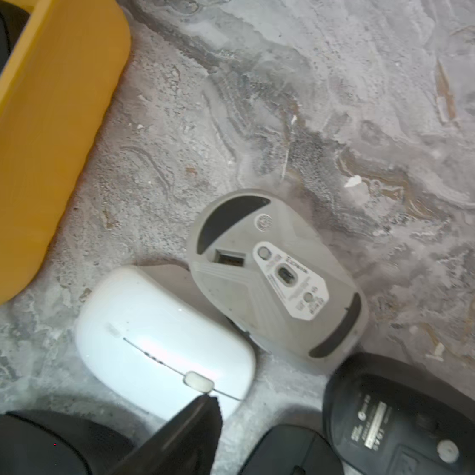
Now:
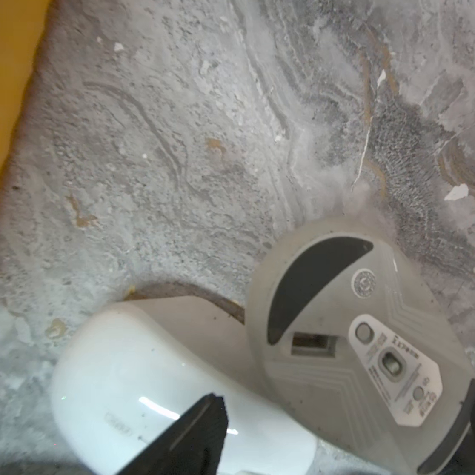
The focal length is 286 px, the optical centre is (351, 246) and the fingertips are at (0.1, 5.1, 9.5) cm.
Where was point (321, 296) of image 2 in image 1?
[233, 229]
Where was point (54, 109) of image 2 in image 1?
[102, 163]
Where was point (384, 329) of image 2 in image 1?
[279, 251]
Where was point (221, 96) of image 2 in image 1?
[196, 143]
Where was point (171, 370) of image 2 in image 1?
[148, 294]
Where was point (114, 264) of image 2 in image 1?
[126, 250]
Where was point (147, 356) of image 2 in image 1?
[134, 287]
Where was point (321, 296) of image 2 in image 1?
[233, 228]
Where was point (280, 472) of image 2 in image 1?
[224, 383]
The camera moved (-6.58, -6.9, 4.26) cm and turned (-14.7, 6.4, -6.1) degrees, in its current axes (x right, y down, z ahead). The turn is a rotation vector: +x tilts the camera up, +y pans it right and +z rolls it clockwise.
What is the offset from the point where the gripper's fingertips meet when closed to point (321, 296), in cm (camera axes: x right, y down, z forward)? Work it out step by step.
Same point in image 1: (233, 229)
Lens distortion: small
With the camera's turn undone = (233, 229) rotated by (14.7, -6.4, 6.1) degrees = (192, 133)
Parallax in y = 133 − 296 = -163 px
Pixels from centre = 133 − 246 = -113 px
Depth = (focal length × move down − pixels from centre × move ahead) / parallax = (286 × (-6.9) − (-113) × 4.26) / (-163) = (-1973.4 − (-481.38)) / (-163) = -1492.02 / (-163) = 9.2 cm
Right of the camera = (x − centre x) × depth / focal length = (321 − 351) × 9.2 / 286 = -1.0 cm
Down from the camera = (y − centre y) × depth / focal length = (296 − 246) × 9.2 / 286 = 1.6 cm
Offset = (right, down, depth) − fingertips = (-1.0, 1.6, 9.2) − (0.1, 5.1, 9.5) = (-1.1, -3.5, -0.3) cm
Between the fingers? no
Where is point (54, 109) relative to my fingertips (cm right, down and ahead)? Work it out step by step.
Same point in image 1: (102, 163)
Lens distortion: small
With the camera's turn undone = (102, 163) rotated by (14.7, -6.4, 6.1) degrees = (14, 20)
Parallax in y = 20 − 109 = -89 px
Pixels from centre = 20 − 246 = -226 px
Depth = (focal length × move down − pixels from centre × move ahead) / parallax = (286 × (-6.9) − (-226) × 4.26) / (-89) = (-1973.4 − (-962.76)) / (-89) = -1010.64 / (-89) = 11.4 cm
Right of the camera ≈ -11.9 cm
Down from the camera ≈ -5.1 cm
Offset = (right, down, depth) − fingertips = (-11.9, -5.1, 11.4) − (0.1, 5.1, 9.5) = (-12.0, -10.2, 1.9) cm
Between the fingers? no
